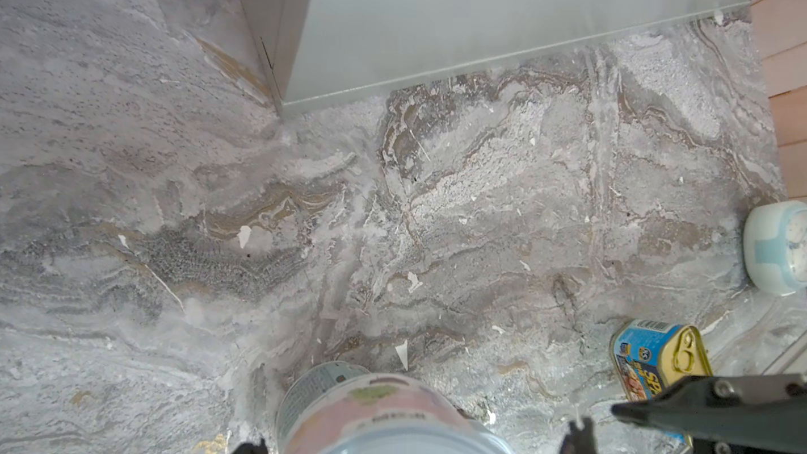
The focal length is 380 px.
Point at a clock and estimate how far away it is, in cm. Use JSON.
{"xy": [781, 234], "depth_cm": 41.3}
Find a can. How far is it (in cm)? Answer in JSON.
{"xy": [656, 350], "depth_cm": 31.8}
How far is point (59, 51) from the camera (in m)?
0.204
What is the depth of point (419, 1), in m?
0.161
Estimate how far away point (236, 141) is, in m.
0.236
